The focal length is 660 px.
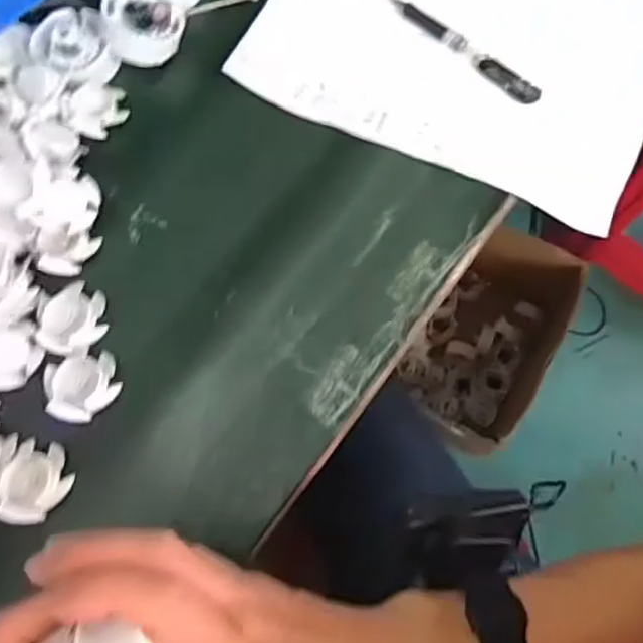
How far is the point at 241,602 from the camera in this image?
0.898 ft

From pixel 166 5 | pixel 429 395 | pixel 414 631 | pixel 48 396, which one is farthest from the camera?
pixel 429 395

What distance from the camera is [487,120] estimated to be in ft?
1.48

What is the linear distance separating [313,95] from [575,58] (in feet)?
0.65

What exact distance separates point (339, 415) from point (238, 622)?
148 millimetres

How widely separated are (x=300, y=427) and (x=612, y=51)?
35.1 cm

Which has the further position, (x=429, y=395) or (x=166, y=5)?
(x=429, y=395)

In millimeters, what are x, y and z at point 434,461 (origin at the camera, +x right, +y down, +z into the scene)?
(105, 123, 609)

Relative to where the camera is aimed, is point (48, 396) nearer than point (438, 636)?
No

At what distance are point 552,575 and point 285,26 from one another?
1.304 feet

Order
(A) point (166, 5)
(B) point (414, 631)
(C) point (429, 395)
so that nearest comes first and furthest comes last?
(B) point (414, 631) < (A) point (166, 5) < (C) point (429, 395)

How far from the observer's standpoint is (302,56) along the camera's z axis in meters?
0.46

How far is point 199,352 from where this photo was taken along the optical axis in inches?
16.59

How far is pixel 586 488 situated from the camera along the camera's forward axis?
3.521 ft

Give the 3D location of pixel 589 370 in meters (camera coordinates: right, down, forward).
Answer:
(0.459, 0.079, 1.094)

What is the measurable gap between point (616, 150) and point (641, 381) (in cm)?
77.6

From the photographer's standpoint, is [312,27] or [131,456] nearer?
[131,456]

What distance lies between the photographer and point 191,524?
0.40 metres

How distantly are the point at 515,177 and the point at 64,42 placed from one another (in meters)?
0.33

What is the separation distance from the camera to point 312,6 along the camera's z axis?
47.0 centimetres

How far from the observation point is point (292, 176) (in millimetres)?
443

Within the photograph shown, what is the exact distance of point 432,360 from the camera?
1.09 m

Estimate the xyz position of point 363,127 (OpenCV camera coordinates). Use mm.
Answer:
(30, -138, 446)
